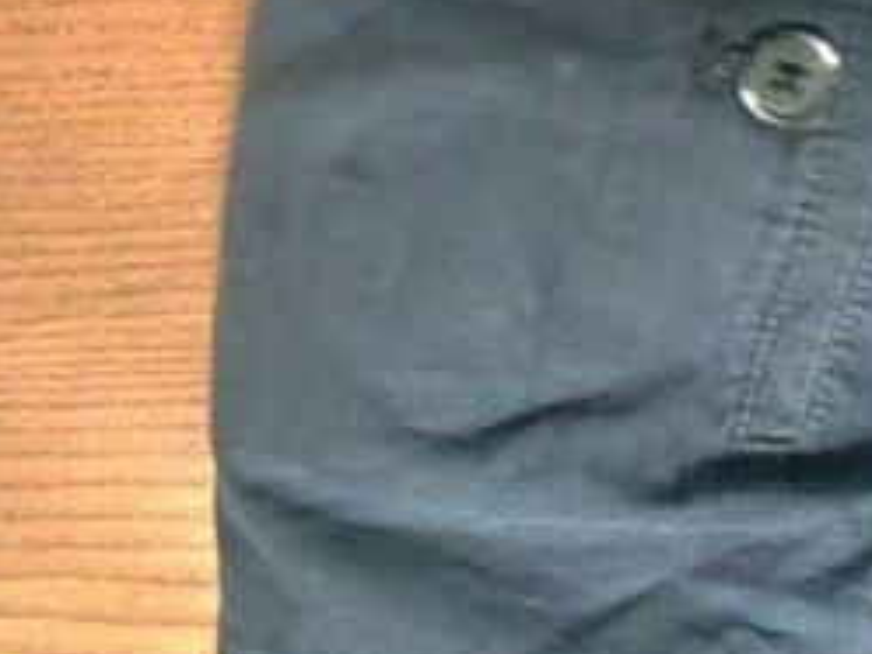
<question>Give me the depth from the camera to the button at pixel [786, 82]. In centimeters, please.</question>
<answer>Approx. 21.8 centimeters</answer>
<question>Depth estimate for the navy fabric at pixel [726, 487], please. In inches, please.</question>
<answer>Approx. 9.5 inches</answer>
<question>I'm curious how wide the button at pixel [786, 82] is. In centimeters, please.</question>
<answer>Approx. 1.7 centimeters</answer>
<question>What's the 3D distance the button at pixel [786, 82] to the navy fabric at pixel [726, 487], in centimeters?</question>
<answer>Approx. 8.3 centimeters</answer>
